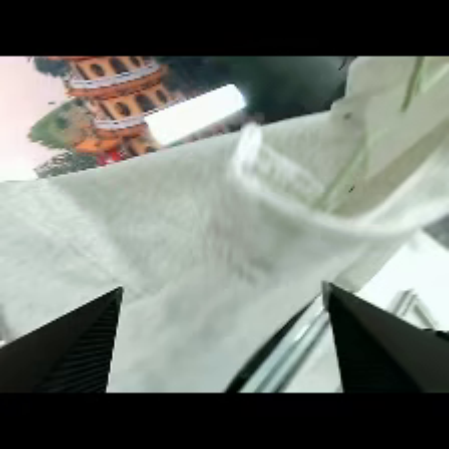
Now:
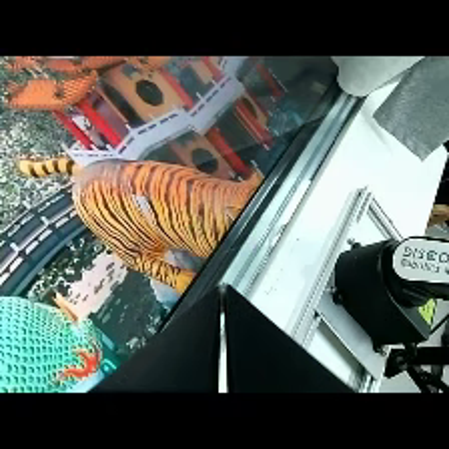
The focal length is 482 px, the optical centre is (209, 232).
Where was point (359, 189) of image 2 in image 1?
[405, 290]
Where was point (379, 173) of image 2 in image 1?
[426, 283]
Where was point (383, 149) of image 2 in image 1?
[431, 264]
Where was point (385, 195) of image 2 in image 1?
[432, 303]
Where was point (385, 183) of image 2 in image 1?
[432, 293]
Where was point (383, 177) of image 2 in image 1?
[430, 287]
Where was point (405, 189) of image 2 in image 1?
out of view
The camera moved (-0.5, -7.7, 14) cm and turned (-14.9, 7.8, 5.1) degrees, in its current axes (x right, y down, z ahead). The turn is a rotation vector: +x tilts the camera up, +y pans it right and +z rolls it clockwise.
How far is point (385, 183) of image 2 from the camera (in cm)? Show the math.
Same point in image 1: (432, 293)
Lens distortion: small
Without the rotation = (432, 293) rotated by (14.9, -7.8, -5.1) degrees = (356, 151)
Disparity in y = 151 − 183 = -32 px
Pixels from centre = 151 − 232 = -81 px
Depth = (focal length × move down − pixels from centre × move ahead) / disparity = (482 × (-7.7) − (-81) × 14) / (-32) = (-3711.4 − (-1134)) / (-32) = -2577.4 / (-32) = 80.5 cm
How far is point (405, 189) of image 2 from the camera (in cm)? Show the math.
Same point in image 1: out of view, so can't triangulate
Depth ≈ 84.3 cm
